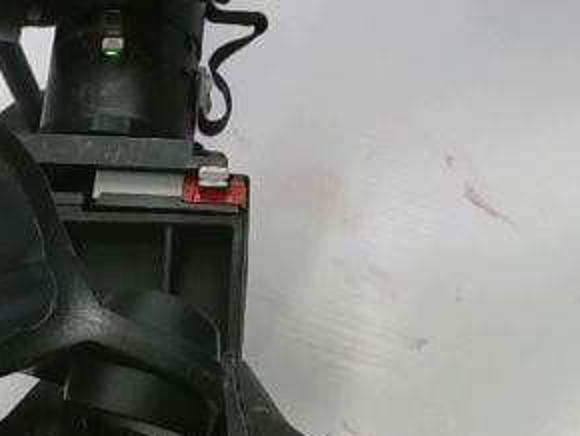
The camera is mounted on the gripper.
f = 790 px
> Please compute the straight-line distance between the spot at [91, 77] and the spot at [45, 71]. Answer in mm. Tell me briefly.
Around 315 millimetres, point to point.
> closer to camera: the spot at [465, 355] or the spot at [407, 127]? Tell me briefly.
The closer one is the spot at [465, 355].
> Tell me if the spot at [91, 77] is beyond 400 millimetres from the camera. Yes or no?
No.
